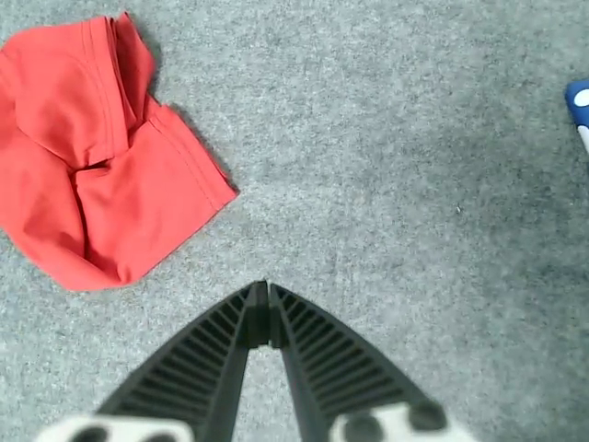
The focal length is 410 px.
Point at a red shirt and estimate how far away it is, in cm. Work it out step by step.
Position in the image: (102, 157)
Opposite edges: (13, 37), (153, 267)
Size in pixels = sqrt((153 - 13)^2 + (267 - 37)^2) = 269 px
Real size ≈ 19.7 cm
Distance = focal length * real size / size in pixels = 410 * 19.7 / 269 = 30.0 cm
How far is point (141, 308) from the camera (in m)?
0.321
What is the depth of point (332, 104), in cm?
30.1
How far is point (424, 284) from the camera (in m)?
0.281
